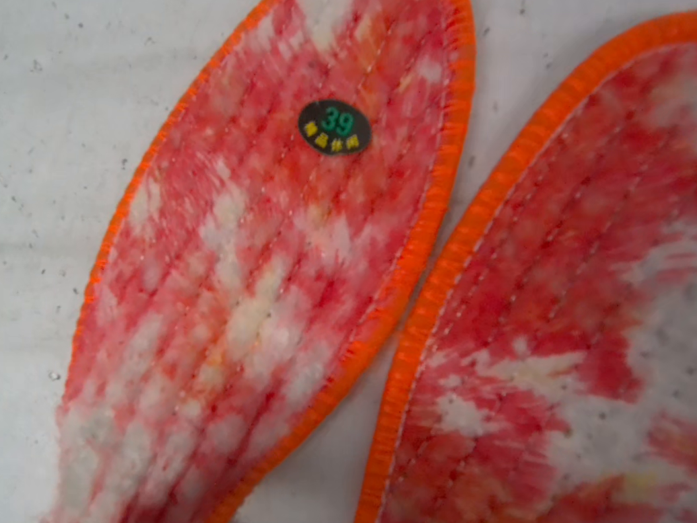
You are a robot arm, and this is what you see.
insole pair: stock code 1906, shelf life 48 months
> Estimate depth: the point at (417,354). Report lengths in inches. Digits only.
4
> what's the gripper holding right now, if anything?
nothing that I can see
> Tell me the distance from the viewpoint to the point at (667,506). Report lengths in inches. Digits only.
4
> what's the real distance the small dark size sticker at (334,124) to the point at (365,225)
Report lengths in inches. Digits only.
1
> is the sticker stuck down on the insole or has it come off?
It's still stuck on the insole.
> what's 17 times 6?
17 times 6 is 102.
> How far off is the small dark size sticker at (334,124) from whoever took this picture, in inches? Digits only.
4
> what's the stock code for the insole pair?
1906
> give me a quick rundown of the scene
Two stitched insoles with a blotchy red, white and orange pattern and bright orange edging sit on a pale surface. The left one has a dark oval sticker with a green 39 and yellow characters. Both run out of the frame.
